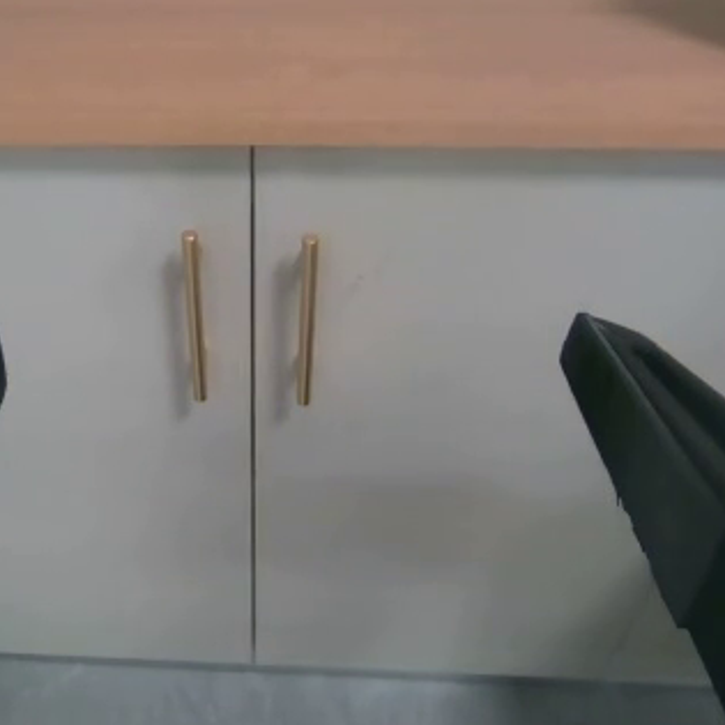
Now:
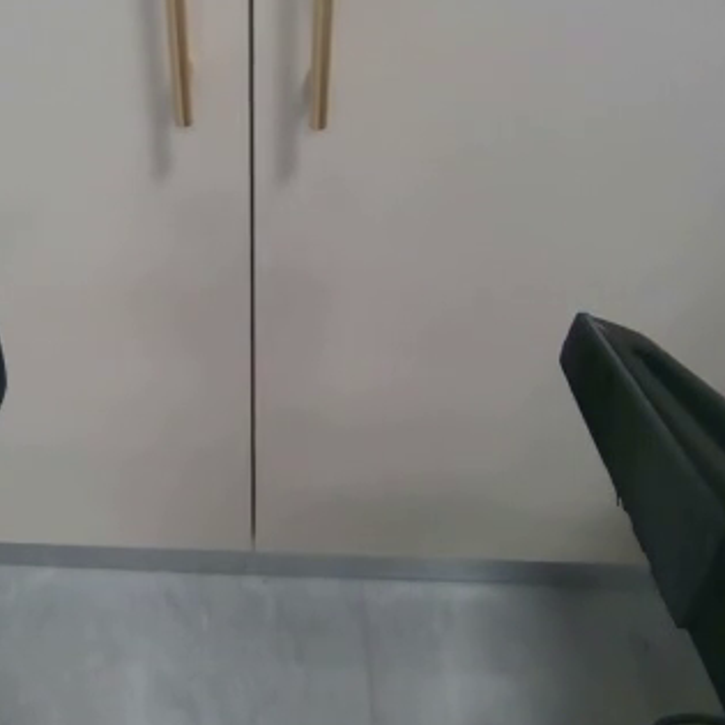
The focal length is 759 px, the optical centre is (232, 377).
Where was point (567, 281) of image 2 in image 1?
[505, 488]
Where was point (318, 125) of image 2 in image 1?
[304, 401]
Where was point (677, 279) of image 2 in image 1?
[593, 488]
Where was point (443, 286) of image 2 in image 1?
[406, 489]
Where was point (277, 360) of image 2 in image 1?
[273, 534]
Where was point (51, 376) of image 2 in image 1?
[88, 541]
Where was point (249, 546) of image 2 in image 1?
[249, 657]
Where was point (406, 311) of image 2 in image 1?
[377, 505]
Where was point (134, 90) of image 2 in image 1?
[161, 365]
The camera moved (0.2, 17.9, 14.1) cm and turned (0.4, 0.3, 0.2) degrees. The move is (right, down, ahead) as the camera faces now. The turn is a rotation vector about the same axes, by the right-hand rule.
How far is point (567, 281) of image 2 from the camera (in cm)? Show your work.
Same point in image 1: (505, 488)
Lens distortion: small
Corrected for the turn = (505, 488) rotated by (-0.4, -0.3, -0.2) degrees = (501, 492)
Parallax in y = 492 - 281 = 211 px
Pixels from centre = 492 - 377 = 115 px
Depth = (focal length * move down - pixels from centre * move ahead) / parallax = (759 * 17.9 - 115 * 14.1) / 211 = (13586.1 - 1621.5) / 211 = 11964.6 / 211 = 56.7 cm
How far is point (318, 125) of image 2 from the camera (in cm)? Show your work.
Same point in image 1: (304, 401)
Lens distortion: small
Corrected for the turn = (304, 401) rotated by (-0.4, -0.3, -0.2) degrees = (300, 406)
Parallax in y = 406 - 125 = 281 px
Pixels from centre = 406 - 377 = 29 px
Depth = (focal length * move down - pixels from centre * move ahead) / parallax = (759 * 17.9 - 29 * 14.1) / 281 = (13586.1 - 408.9) / 281 = 13177.2 / 281 = 46.9 cm
